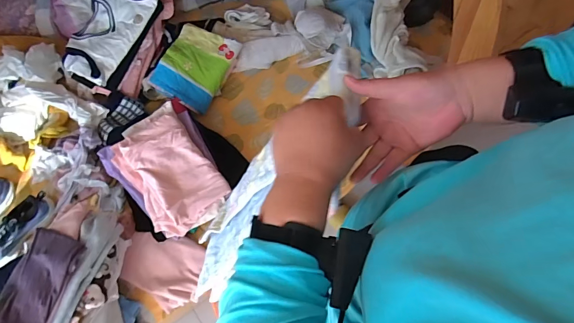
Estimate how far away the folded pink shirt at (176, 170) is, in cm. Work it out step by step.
Edge pixels: (135, 124), (205, 223)
Actual size ≈ 30.1 cm
Apparent size = √((205 - 135)² + (223 - 124)²) = 121 px
Focal length ≈ 350 px
Depth = focal length · actual size / apparent size = 350 · 30.1 / 121 = 87.1 cm
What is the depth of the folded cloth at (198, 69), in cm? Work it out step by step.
Edge pixels: (203, 29), (169, 98)
Actual size ≈ 24.0 cm
Apparent size = √((203 - 169)² + (98 - 29)²) = 77 px
Depth = focal length · actual size / apparent size = 350 · 24.0 / 77 = 109.1 cm
